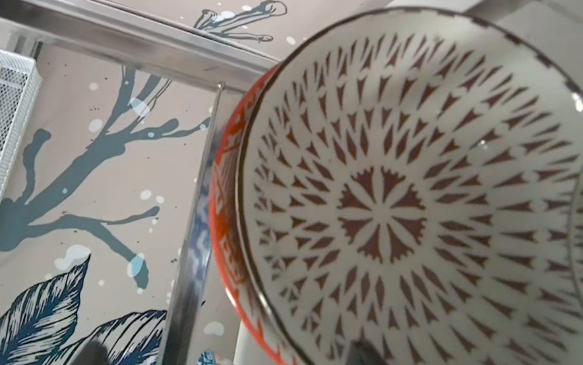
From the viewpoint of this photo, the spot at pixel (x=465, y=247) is 17.1 cm away.
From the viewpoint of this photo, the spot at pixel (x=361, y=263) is 17.2 cm away.
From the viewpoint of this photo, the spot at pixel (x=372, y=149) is 17.8 cm away.
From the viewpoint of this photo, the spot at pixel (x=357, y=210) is 17.6 cm away.
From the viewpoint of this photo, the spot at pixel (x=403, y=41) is 15.4 cm away.
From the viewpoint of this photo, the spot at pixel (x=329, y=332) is 15.4 cm away.
